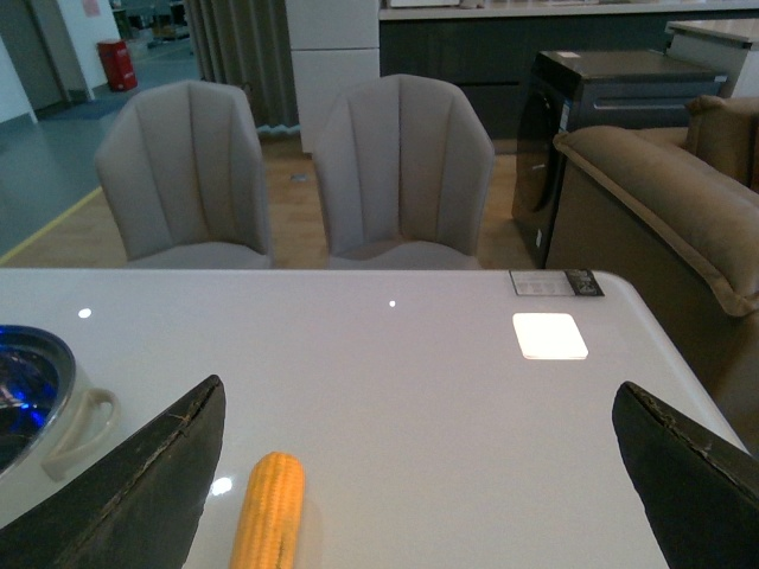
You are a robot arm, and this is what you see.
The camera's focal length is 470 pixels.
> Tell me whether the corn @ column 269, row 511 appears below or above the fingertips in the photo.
Below.
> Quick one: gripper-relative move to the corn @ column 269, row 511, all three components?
3.8in left, then 10.8in down, then 6.3in forward.
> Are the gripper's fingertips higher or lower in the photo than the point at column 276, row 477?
Higher.
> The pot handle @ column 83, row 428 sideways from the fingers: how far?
9.8in left.
